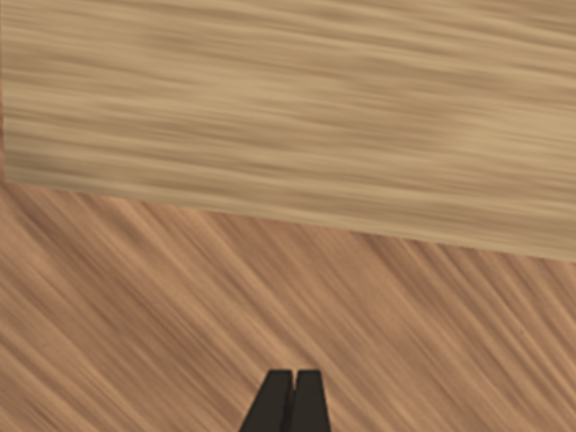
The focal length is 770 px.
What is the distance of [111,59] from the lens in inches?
5.81

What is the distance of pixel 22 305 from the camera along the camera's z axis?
0.852ft

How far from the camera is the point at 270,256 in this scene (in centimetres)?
24.3

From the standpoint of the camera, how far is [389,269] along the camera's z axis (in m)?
0.240

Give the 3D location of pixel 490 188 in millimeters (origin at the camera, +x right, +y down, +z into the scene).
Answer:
(40, -5, 149)

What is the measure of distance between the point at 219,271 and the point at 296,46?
0.118m

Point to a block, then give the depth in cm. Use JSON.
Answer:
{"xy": [335, 69], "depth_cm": 14.3}

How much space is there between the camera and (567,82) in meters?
0.139

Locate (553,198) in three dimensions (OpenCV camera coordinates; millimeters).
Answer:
(53, -4, 149)

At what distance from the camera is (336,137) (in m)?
0.149

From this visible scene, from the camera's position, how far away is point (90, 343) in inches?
10.35

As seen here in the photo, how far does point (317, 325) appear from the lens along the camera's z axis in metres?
0.251
